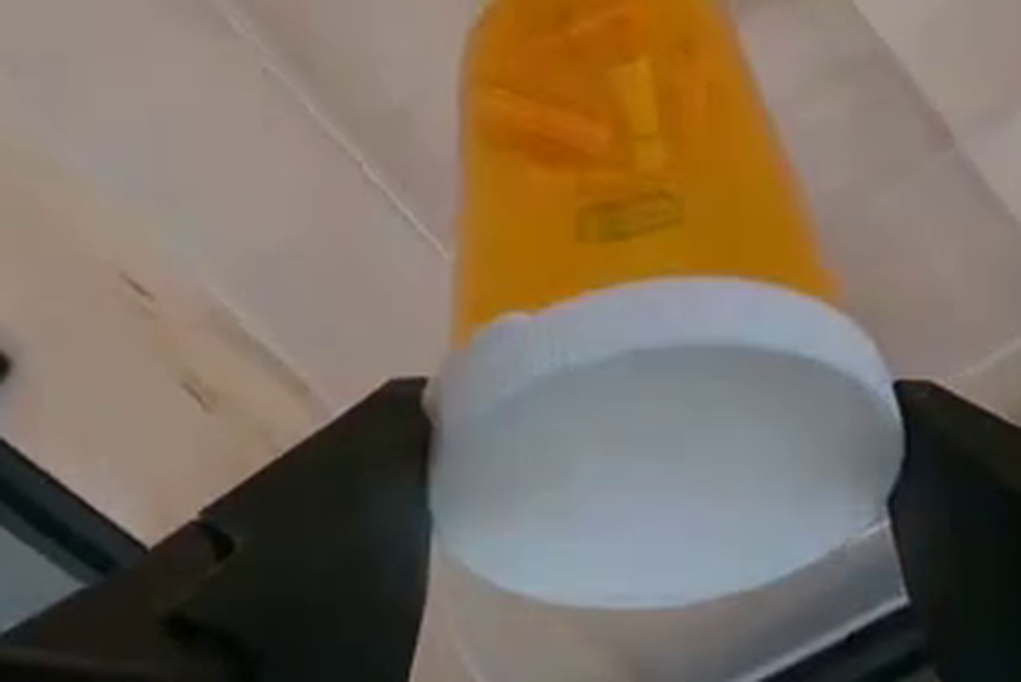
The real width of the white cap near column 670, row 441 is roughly 4.2 cm.
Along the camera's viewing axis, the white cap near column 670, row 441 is 9.8 cm out.
